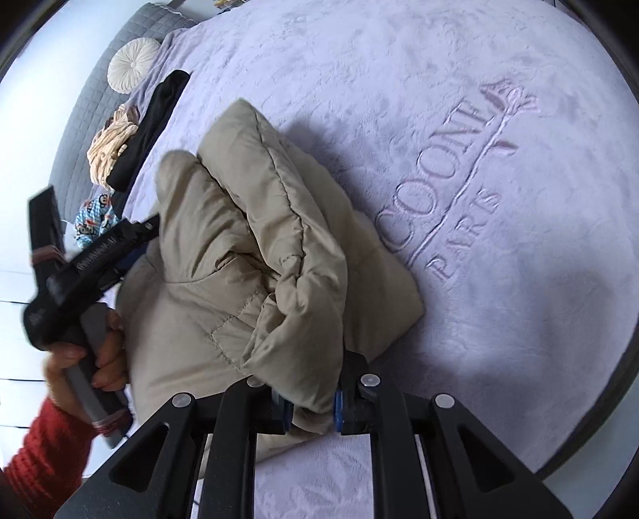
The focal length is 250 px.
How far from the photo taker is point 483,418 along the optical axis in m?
0.104

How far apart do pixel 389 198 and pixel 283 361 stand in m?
0.128

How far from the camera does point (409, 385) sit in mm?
134

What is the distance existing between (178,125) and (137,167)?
22.2 centimetres

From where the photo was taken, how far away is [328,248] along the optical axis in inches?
3.84

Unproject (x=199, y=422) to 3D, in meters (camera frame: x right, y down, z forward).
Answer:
(-0.036, 0.048, 0.062)

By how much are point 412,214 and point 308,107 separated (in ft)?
0.505

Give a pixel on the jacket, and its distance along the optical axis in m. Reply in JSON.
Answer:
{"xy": [248, 248], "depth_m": 0.128}

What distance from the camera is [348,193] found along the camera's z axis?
17.2 cm

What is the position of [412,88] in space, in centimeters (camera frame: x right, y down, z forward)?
(8.4, -15.2, 14.9)

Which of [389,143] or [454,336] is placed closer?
[454,336]

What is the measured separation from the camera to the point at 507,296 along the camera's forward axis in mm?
110

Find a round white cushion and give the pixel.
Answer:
(132, 68)

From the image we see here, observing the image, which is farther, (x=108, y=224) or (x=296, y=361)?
(x=108, y=224)

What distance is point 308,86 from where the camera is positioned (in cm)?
21.0

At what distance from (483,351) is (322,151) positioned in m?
0.189

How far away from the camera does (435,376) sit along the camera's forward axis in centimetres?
12.6

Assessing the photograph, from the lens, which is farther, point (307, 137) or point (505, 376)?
point (307, 137)

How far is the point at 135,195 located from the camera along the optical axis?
518 mm
